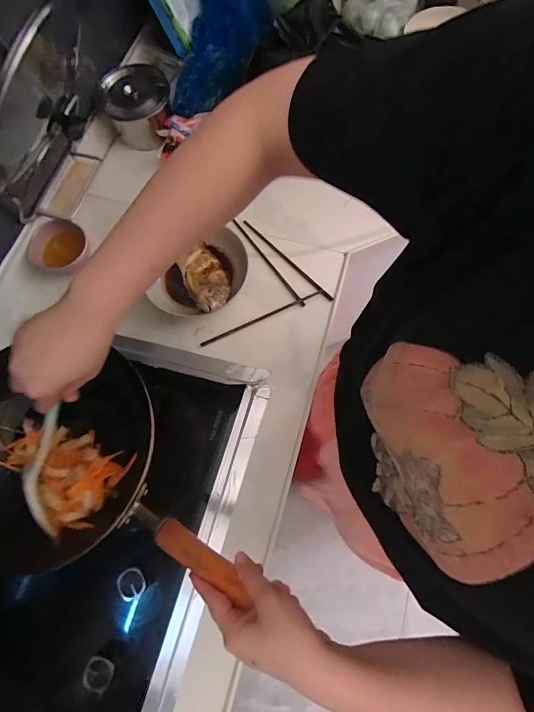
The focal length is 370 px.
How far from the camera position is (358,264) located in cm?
71.1

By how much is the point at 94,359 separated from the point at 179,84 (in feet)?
2.393

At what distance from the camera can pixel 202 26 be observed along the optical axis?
2.534 feet

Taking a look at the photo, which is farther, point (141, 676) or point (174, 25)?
point (174, 25)

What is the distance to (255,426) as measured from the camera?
0.639 meters

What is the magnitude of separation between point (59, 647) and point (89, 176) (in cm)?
79.1

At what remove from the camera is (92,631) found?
0.567 metres

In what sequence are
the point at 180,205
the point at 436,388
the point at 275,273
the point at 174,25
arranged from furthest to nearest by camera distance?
the point at 174,25 → the point at 275,273 → the point at 180,205 → the point at 436,388

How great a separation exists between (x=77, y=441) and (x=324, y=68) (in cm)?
55.7

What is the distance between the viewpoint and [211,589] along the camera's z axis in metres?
0.391

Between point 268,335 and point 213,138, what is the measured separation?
1.375ft

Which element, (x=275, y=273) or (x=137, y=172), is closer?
(x=275, y=273)

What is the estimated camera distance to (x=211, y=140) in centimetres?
28.8

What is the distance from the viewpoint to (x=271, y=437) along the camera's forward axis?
0.644 m

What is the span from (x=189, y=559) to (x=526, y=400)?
364 mm

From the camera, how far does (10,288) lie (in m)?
0.738

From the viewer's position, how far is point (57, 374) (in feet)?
1.113

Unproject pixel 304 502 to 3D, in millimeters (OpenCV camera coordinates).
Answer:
(131, 502, 1310)

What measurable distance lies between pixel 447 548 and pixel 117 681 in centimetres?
56.1

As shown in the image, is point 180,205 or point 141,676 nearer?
point 180,205

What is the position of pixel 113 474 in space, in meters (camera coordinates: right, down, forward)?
(-0.222, 0.169, 0.548)

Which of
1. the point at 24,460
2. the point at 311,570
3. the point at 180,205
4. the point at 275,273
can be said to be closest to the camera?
the point at 180,205

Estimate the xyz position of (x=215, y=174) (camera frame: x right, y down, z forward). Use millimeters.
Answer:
(-42, -151, 301)
